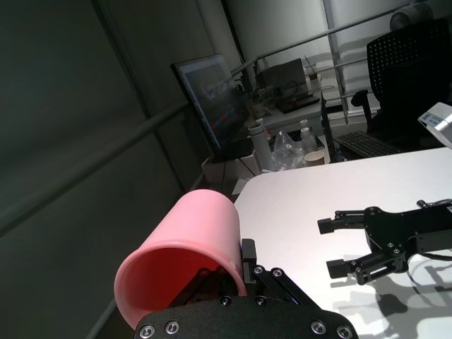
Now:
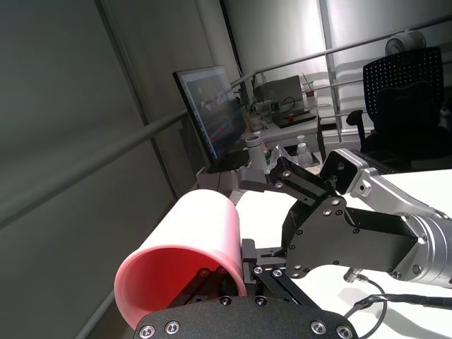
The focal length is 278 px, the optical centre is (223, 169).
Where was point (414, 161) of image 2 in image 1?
[423, 139]
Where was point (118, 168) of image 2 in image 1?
[123, 163]
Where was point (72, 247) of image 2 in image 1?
[84, 242]
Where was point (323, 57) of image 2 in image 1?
[326, 37]
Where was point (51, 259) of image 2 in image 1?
[64, 255]
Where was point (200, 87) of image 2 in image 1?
[199, 78]
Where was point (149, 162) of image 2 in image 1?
[154, 155]
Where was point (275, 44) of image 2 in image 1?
[276, 27]
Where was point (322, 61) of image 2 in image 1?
[325, 42]
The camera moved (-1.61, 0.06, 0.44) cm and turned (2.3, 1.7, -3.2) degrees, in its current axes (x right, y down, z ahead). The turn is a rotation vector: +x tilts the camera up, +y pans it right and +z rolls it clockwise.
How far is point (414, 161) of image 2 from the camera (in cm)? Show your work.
Same point in image 1: (423, 139)
Lens distortion: small
With the camera's turn undone = (423, 139) rotated by (-2.3, -1.7, 3.2) degrees = (411, 161)
Shift in x = 411 - 414 = -3 px, too small to triangulate
Estimated depth ≈ 159.8 cm
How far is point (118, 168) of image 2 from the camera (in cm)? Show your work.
Same point in image 1: (123, 163)
Lens distortion: small
With the camera's turn undone = (123, 163) rotated by (-2.3, -1.7, 3.2) degrees = (114, 168)
Shift in x = 114 - 118 = -4 px, too small to triangulate
Estimated depth ≈ 112.5 cm
